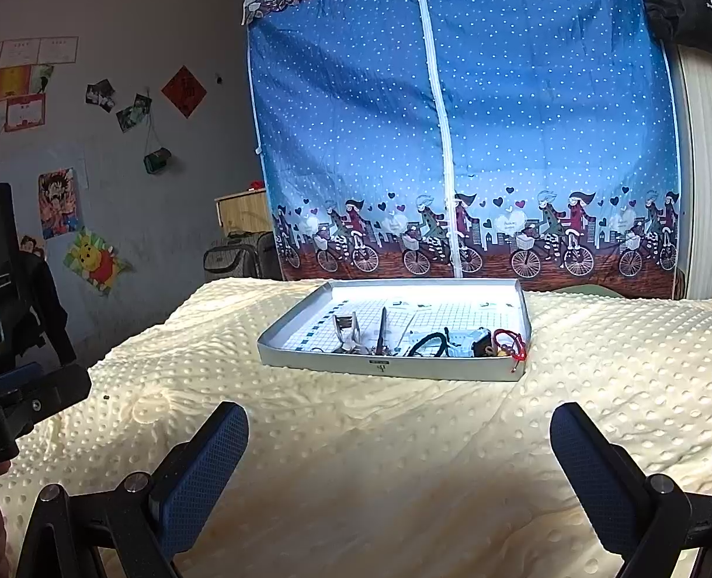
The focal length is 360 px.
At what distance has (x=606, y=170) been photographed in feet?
2.712

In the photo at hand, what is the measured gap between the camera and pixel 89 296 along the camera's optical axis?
67.99 inches

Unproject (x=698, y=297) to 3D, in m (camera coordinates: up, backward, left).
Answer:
(-0.014, -0.838, -1.208)

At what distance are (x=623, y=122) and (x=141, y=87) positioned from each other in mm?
2729

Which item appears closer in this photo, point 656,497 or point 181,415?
point 656,497

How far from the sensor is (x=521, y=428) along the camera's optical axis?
11.27 inches

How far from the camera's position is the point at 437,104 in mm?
1004

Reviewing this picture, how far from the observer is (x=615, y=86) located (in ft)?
2.405

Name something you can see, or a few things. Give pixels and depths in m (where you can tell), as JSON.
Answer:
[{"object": "small pale blue box", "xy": [466, 345], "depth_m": 0.386}, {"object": "red string bracelet", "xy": [510, 345]}, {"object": "shallow grey tray", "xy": [393, 368], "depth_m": 0.404}]

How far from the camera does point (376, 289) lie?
65.6cm

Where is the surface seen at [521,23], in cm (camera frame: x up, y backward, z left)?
(83.3, -79.1, -47.7)

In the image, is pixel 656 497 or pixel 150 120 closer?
pixel 656 497

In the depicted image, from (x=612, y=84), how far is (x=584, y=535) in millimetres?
1147

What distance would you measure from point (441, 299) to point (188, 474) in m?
0.564

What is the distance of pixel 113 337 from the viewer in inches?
73.00

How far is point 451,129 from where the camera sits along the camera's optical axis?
1015 millimetres

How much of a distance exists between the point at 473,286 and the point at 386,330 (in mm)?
179

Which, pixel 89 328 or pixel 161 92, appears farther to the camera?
pixel 161 92
